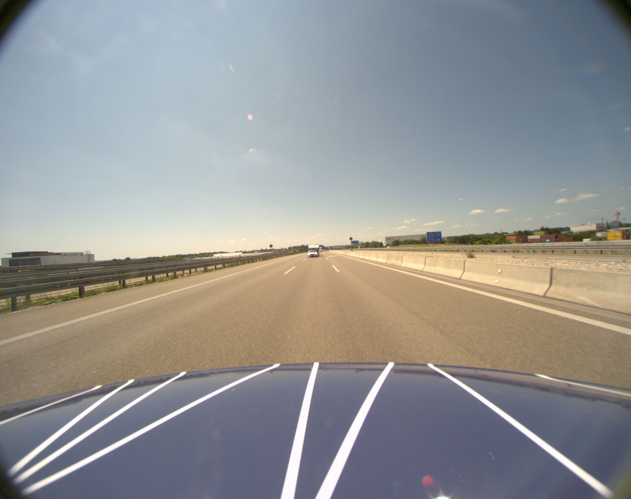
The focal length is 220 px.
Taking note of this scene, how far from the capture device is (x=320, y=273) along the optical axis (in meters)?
14.7

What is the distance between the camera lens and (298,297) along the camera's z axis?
769 cm

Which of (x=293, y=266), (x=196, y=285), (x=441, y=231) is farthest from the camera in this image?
(x=441, y=231)

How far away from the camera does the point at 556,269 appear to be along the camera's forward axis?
6.75 m

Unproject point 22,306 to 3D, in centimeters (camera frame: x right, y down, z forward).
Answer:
(-1106, 204, 833)

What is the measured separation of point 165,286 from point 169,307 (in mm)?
5613

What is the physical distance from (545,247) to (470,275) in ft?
78.6

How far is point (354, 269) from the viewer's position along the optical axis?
53.9 feet

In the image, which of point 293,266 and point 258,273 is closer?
point 258,273

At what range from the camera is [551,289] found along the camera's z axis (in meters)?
5.85

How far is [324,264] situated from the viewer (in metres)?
22.2

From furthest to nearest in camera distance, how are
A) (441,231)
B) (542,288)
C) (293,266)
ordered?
(441,231), (293,266), (542,288)

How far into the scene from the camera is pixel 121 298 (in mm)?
8891

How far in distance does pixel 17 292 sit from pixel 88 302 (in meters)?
1.72

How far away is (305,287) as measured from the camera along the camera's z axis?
9.57 m

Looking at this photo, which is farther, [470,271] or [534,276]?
[470,271]

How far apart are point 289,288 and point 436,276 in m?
7.52

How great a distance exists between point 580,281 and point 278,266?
66.2 feet

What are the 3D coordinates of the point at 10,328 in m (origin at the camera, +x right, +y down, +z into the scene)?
(-7.74, 1.92, 5.60)

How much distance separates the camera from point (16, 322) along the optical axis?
6028 mm

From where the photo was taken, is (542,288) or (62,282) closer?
(542,288)

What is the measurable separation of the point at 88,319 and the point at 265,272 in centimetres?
1149

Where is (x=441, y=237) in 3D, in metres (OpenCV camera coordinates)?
(42.46, -5.03, 75.46)
